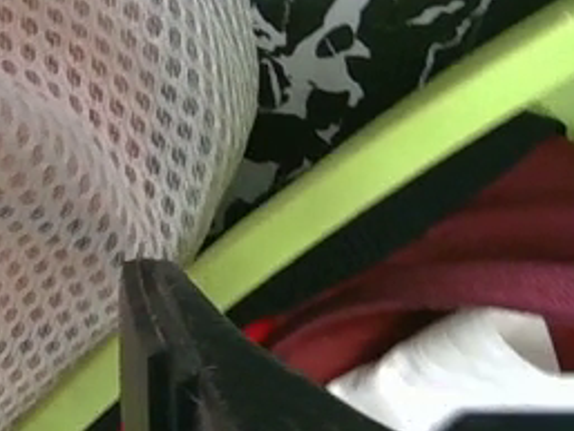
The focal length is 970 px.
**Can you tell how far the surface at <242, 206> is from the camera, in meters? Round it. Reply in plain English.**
The surface at <242, 206> sits 0.25 meters from the camera.

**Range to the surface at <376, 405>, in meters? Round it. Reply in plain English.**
The range from the camera to the surface at <376, 405> is 0.20 meters.

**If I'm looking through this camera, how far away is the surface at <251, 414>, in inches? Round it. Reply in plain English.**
Along the camera's viewing axis, the surface at <251, 414> is 3 inches out.

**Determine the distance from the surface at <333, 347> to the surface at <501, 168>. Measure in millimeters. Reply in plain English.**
The vector from the surface at <333, 347> to the surface at <501, 168> has a length of 50 millimeters.

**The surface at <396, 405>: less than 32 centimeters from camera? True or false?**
true

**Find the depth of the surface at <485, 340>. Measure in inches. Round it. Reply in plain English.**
The range from the camera to the surface at <485, 340> is 7 inches.

